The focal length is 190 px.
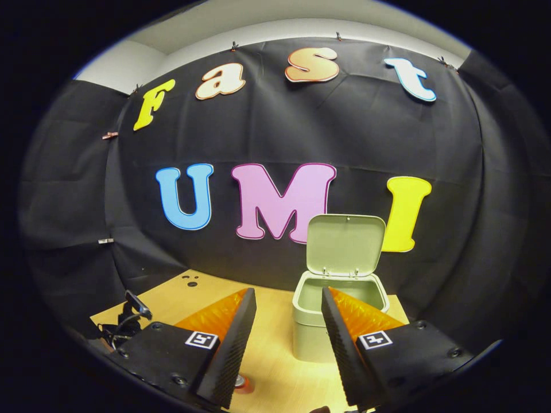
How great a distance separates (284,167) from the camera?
0.56m

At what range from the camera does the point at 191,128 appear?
0.61 metres

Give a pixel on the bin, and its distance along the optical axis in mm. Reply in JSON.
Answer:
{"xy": [317, 320], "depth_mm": 284}

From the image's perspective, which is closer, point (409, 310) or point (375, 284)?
point (375, 284)

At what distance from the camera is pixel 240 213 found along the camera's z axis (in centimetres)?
64.6

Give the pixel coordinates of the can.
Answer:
[240,383]

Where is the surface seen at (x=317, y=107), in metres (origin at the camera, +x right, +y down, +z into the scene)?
(0.127, -0.360, 0.501)

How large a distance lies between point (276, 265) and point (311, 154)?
0.48 meters

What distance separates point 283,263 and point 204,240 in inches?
13.79

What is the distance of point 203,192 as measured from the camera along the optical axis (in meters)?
0.66

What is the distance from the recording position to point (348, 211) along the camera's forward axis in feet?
1.79

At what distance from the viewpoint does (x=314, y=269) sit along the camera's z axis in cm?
45.8

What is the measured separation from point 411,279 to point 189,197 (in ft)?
3.20

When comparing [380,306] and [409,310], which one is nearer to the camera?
[380,306]

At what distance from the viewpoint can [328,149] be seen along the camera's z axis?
52.1cm

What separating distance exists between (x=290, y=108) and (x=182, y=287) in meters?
0.96

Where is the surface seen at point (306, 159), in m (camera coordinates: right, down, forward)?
(0.094, -0.165, 0.542)

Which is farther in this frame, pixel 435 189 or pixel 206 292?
pixel 206 292

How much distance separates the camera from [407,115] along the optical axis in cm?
42.1
